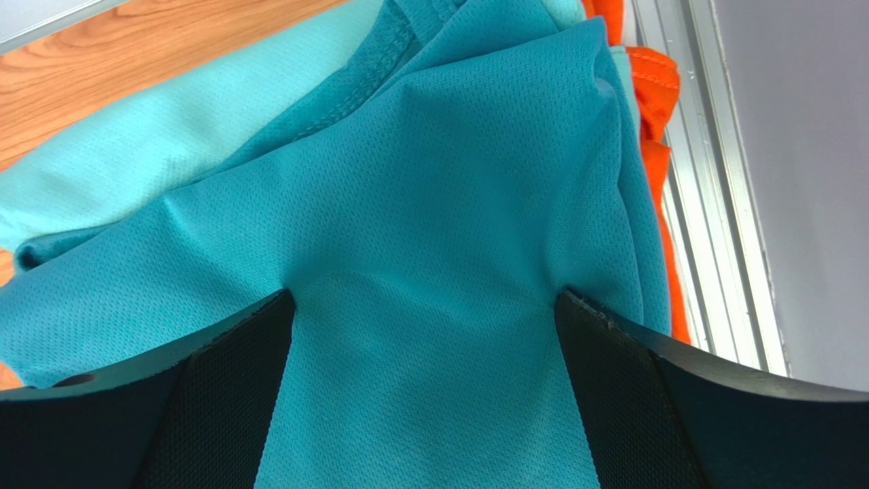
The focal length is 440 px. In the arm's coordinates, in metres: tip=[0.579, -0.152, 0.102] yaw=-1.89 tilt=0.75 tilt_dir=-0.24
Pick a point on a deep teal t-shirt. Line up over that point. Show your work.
Deep teal t-shirt: at (438, 204)
Going straight down, the gripper lands at: (427, 293)
Gap right in the picture ≈ 0.005 m
Gap up in the picture ≈ 0.031 m
Picture right, in the arm's axes = (cos(yaw), sin(yaw)) = (cos(-1.89), sin(-1.89)) = (-0.314, -0.949)
Picture up, in the arm's axes = (-sin(yaw), cos(yaw)) = (0.949, -0.314)
Move = gap right · picture right + gap up · picture up = 0.005 · (-0.314, -0.949) + 0.031 · (0.949, -0.314) = (0.028, -0.014) m
New position = tip + move = (0.579, -0.152) + (0.028, -0.014) = (0.607, -0.166) m
Length of the move = √(0.028² + (-0.014)²) = 0.031 m
Already lined up (within 0.02 m)? 0.031 ≥ 0.02, so no
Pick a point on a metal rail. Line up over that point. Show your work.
Metal rail: at (714, 204)
Going straight down, the gripper lands at: (427, 293)
Gap right in the picture ≈ 0.154 m
Gap up in the picture ≈ 0.025 m
Picture right, in the arm's axes = (cos(yaw), sin(yaw)) = (cos(-1.89), sin(-1.89)) = (-0.314, -0.949)
Picture up, in the arm's axes = (-sin(yaw), cos(yaw)) = (0.949, -0.314)
Move = gap right · picture right + gap up · picture up = 0.154 · (-0.314, -0.949) + 0.025 · (0.949, -0.314) = (-0.025, -0.154) m
New position = tip + move = (0.579, -0.152) + (-0.025, -0.154) = (0.554, -0.306) m
Length of the move = √((-0.025)² + (-0.154)²) = 0.156 m
Already lined up (within 0.02 m)? 0.156 ≥ 0.02, so no
